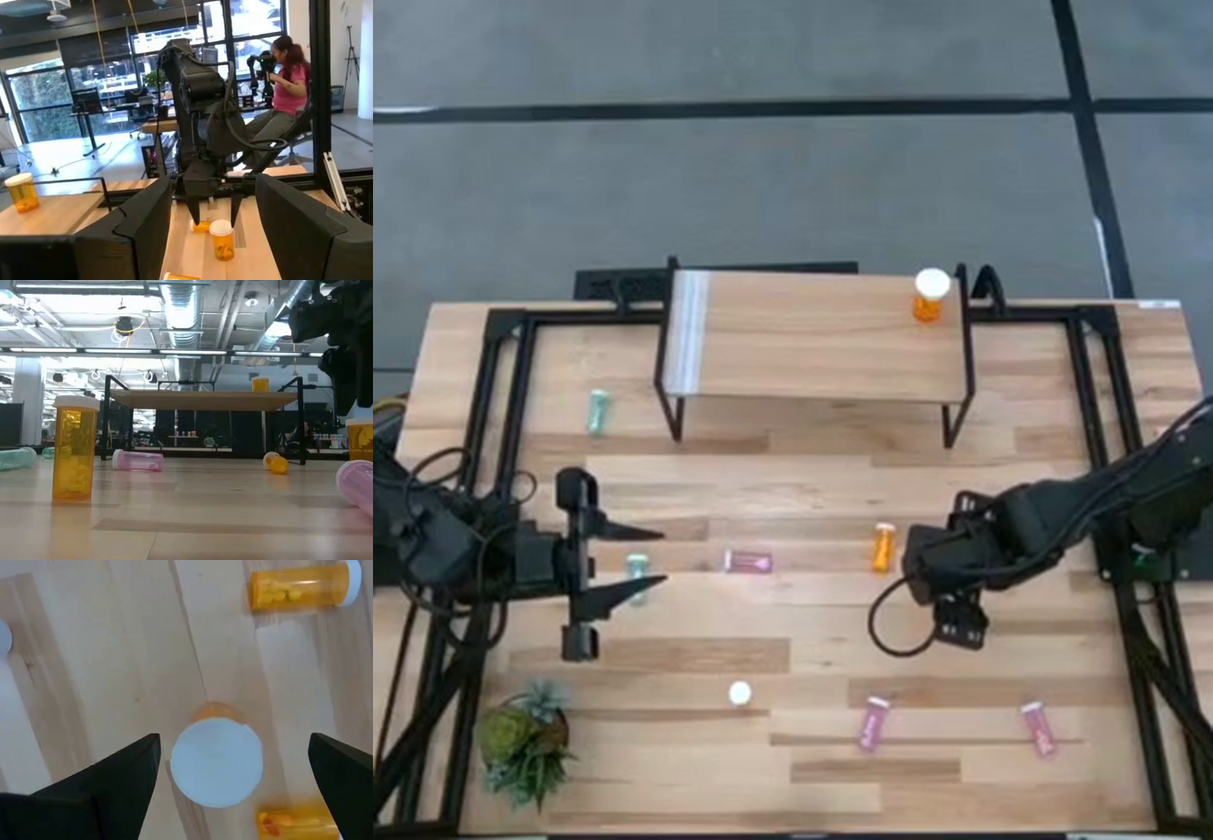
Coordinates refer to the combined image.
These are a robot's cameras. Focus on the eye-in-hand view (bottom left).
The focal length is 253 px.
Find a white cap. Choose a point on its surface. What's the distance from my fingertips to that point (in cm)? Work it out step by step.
Where the fingertips would meet: at (236, 744), depth ≈ 10.9 cm
White cap: at (217, 761), depth ≈ 11.7 cm
Ahead = object depth - fingertip depth = 11.7 - 10.9 = 0.8 cm
Right of the fingertips ≈ -0.8 cm
Down from the fingertips ≈ 0.9 cm
Straight-line distance = √(ahead² + right² + down²) = √(0.8² + (-0.8)² + 0.9²) = 1.4 cm
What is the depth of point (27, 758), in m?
0.191
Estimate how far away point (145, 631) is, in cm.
17.3
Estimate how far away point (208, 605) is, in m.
0.170
